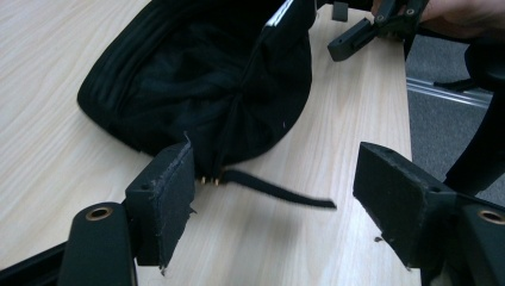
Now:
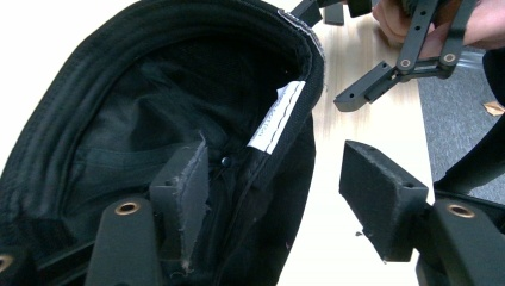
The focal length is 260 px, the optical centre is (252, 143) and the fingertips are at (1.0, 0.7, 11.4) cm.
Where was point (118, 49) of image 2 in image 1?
[177, 7]
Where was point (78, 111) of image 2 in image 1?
[141, 46]
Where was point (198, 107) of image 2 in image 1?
[226, 60]
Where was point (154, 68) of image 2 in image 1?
[199, 28]
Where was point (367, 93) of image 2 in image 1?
[352, 41]
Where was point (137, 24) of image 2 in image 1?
out of view
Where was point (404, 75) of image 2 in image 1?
[380, 28]
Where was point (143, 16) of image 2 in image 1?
out of view
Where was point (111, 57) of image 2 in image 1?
[171, 13]
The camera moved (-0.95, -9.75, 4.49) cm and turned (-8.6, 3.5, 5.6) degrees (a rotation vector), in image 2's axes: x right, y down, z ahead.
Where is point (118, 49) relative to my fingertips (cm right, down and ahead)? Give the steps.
In image 1: (177, 7)
Lens distortion: small
Without the rotation = (177, 7) rotated by (8.6, -3.5, -5.6) degrees = (135, -41)
Parallax in y = -41 − 49 = -90 px
Pixels from centre = -41 − 143 = -184 px
Depth = (focal length × move down − pixels from centre × move ahead) / parallax = (260 × (-9.75) − (-184) × 4.49) / (-90) = (-2535 − (-826.16)) / (-90) = -1708.84 / (-90) = 19.0 cm
Right of the camera = (x − centre x) × depth / focal length = (118 − 252) × 19.0 / 260 = -9.8 cm
Down from the camera = (y − centre y) × depth / focal length = (49 − 143) × 19.0 / 260 = -6.9 cm
From the fingertips = (right, down, depth) − fingertips = (-9.8, -6.9, 19.0) − (1.0, 0.7, 11.4) = (-10.8, -7.6, 7.6) cm
Is that point where the fingertips would close? no
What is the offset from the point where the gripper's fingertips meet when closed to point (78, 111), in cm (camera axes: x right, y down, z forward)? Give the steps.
In image 1: (141, 46)
Lens distortion: small
Without the rotation = (141, 46) rotated by (8.6, -3.5, -5.6) degrees = (101, 8)
Parallax in y = 8 − 111 = -103 px
Pixels from centre = 8 − 143 = -135 px
Depth = (focal length × move down − pixels from centre × move ahead) / parallax = (260 × (-9.75) − (-135) × 4.49) / (-103) = (-2535 − (-606.15)) / (-103) = -1928.85 / (-103) = 18.7 cm
Right of the camera ≈ -12.7 cm
Down from the camera ≈ -2.3 cm
From the fingertips = (right, down, depth) − fingertips = (-12.7, -2.3, 18.7) − (1.0, 0.7, 11.4) = (-13.7, -3.0, 7.3) cm
Is that point where the fingertips would close? no
